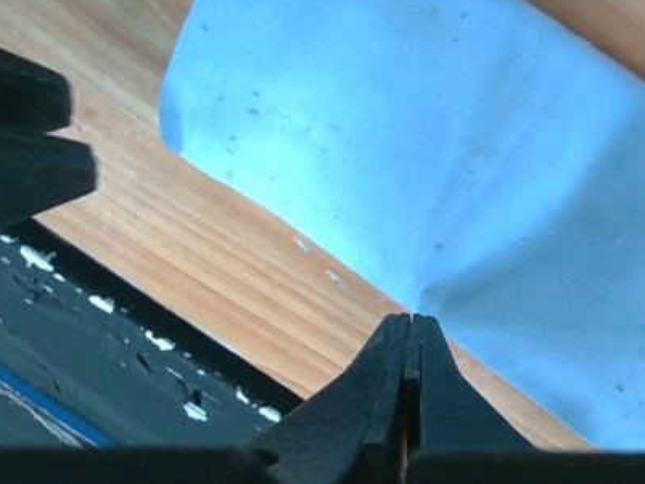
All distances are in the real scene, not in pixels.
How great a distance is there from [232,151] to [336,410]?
0.081 m

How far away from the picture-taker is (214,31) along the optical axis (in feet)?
0.472

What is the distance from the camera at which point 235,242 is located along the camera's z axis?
0.175m

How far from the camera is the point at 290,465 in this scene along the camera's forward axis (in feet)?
0.241

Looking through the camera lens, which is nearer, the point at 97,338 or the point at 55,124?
the point at 55,124

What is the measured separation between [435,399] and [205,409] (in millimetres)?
136

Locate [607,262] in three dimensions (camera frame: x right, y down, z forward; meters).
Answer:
(0.056, 0.004, 0.128)

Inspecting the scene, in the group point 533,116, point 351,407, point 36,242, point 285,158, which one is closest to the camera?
point 351,407

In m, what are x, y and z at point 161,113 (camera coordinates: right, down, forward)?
(-0.035, -0.029, 0.161)

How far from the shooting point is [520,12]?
0.113 m

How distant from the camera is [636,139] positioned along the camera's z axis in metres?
0.113

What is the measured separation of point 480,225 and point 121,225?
0.323ft

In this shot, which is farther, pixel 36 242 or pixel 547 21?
pixel 36 242

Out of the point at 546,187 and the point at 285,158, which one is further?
the point at 285,158

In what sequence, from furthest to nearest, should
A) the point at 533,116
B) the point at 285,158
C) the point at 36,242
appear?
the point at 36,242, the point at 285,158, the point at 533,116

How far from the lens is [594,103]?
113 millimetres

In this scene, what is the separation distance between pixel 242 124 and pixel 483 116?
54mm

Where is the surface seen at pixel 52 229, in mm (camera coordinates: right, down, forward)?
(-73, -4, 205)

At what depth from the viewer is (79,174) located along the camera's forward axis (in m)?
0.131

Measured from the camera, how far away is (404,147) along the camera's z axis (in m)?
0.138

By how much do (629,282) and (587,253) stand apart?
1.0cm

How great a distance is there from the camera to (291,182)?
0.156m

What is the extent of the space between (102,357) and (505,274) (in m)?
0.138
